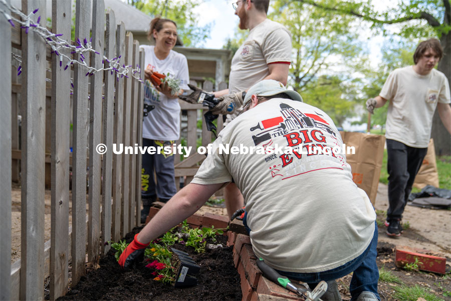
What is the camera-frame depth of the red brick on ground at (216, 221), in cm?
297.3
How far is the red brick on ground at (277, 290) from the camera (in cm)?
161.3
